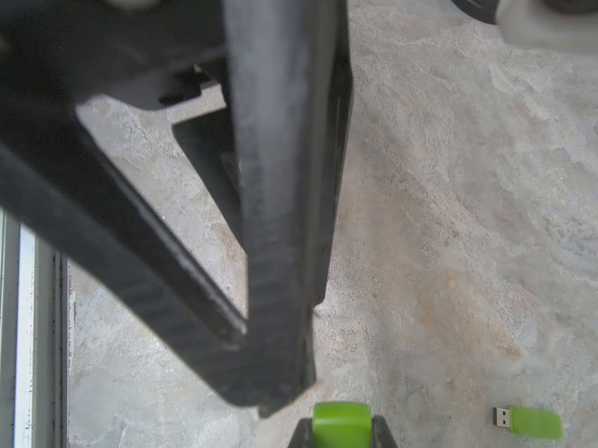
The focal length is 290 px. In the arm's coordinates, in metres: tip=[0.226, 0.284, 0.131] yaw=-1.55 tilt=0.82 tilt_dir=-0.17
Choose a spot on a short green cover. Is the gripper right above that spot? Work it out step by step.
Short green cover: at (341, 429)
Spot straight below the gripper: (341, 430)
Error right in the image ≈ -0.003 m
Error up in the image ≈ 0.002 m
Image right, in the arm's axes = (cos(yaw), sin(yaw)) = (cos(-1.55), sin(-1.55)) = (0.021, -1.000)
Image up, in the arm's axes = (-sin(yaw), cos(yaw)) = (1.000, 0.021)
Move = error right × image right + error up × image up = -0.003 × (0.021, -1.000) + 0.002 × (1.000, 0.021) = (0.002, 0.003) m
Goal = tip + move = (0.226, 0.284) + (0.002, 0.003) = (0.228, 0.287) m
Length of the move = √(0.002² + 0.003²) = 0.004 m
Lined up (within 0.02 m)? 0.004 < 0.02, so yes
